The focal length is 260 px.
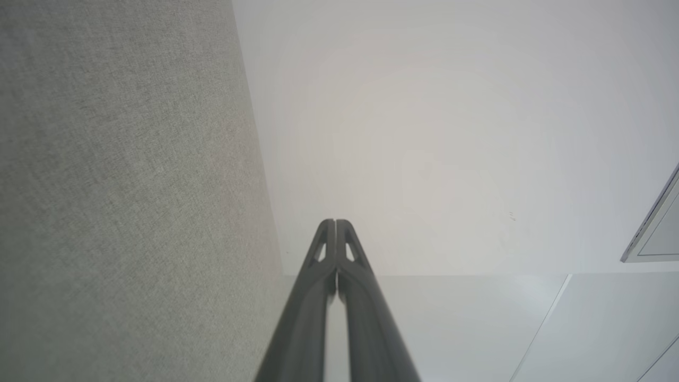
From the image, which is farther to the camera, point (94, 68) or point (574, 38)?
point (574, 38)

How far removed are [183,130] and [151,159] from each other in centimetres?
4.7

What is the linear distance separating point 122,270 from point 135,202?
43 millimetres

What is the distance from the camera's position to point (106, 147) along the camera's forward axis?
0.493ft

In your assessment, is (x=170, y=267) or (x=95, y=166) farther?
(x=170, y=267)

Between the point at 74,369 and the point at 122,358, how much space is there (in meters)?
0.032

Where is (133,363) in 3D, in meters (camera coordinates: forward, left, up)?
(0.167, 0.136, -0.118)

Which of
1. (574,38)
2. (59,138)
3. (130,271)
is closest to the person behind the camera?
(59,138)

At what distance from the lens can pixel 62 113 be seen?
12.5 centimetres

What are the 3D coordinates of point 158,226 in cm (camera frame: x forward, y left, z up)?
(19.1, 13.2, -3.0)

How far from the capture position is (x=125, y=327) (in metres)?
0.162

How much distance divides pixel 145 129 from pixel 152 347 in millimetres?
157

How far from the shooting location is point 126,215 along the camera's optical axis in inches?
6.43

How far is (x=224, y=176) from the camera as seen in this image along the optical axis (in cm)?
29.2

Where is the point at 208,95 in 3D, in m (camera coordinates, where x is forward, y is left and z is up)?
(0.264, 0.131, 0.093)

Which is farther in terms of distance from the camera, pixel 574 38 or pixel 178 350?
pixel 574 38

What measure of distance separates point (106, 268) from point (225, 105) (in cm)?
20.9

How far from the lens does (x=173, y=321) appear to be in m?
0.204

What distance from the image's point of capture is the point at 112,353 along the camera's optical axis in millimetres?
152

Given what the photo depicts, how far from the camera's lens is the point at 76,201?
13.3 cm

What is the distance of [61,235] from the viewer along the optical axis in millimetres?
126

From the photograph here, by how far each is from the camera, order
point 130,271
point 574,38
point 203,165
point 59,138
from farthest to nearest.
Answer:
1. point 574,38
2. point 203,165
3. point 130,271
4. point 59,138
